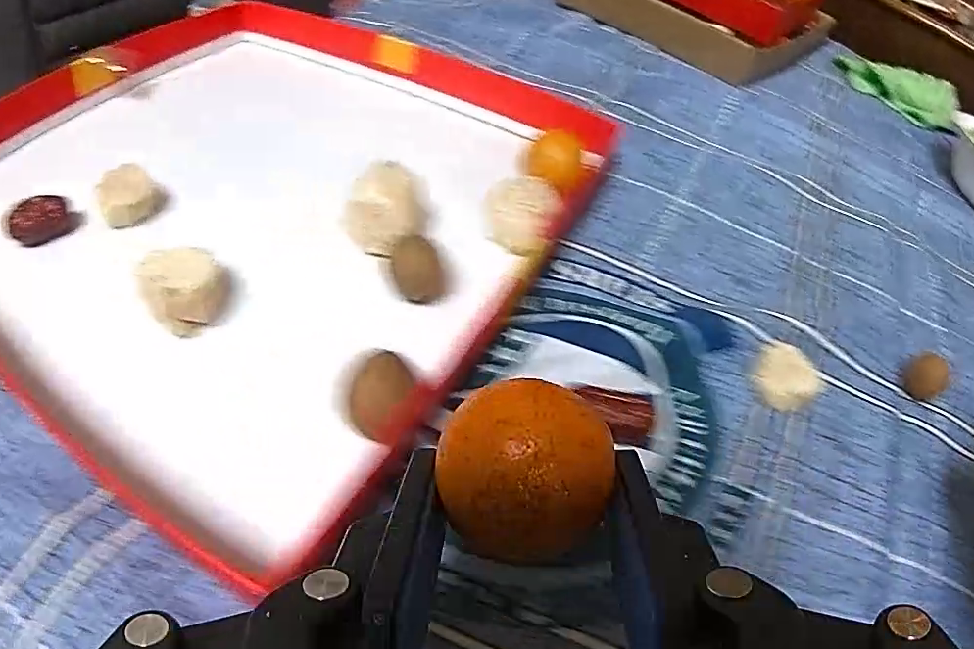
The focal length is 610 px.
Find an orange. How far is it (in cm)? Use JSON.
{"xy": [527, 470], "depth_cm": 9.9}
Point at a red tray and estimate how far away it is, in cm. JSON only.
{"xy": [8, 375], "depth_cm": 12.6}
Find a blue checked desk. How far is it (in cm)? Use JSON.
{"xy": [852, 226], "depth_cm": 31.5}
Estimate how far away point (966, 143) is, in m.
0.373
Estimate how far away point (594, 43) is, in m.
0.444
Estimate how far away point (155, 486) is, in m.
0.141
